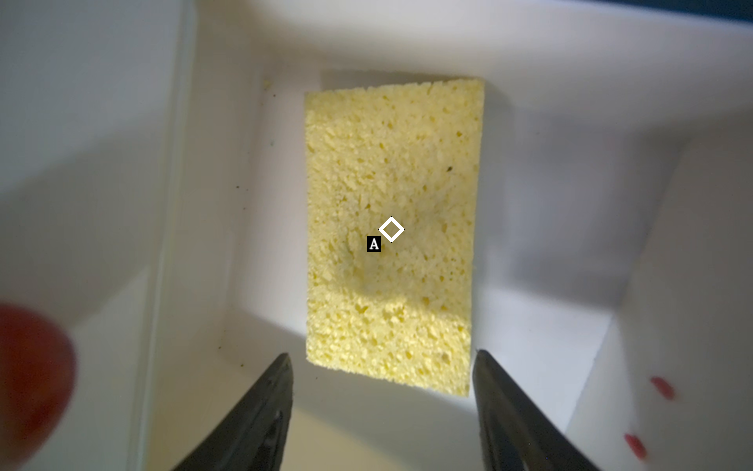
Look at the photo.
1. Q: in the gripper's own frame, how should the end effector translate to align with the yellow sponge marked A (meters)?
For a straight-on approach to the yellow sponge marked A, shift the end effector 0.005 m right and 0.038 m up.
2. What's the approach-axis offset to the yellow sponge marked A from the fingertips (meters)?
Projected onto the approach axis, the distance from the fingertips to the yellow sponge marked A comes to 0.034 m.
